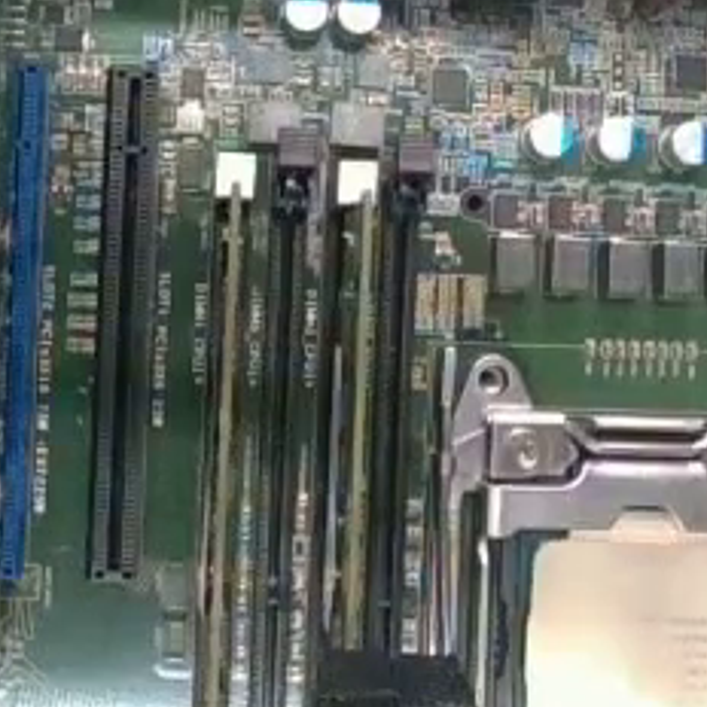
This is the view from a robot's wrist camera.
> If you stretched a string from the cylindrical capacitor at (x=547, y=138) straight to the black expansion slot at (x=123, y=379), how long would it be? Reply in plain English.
As the crow flies, the cylindrical capacitor at (x=547, y=138) to the black expansion slot at (x=123, y=379) is 9 cm.
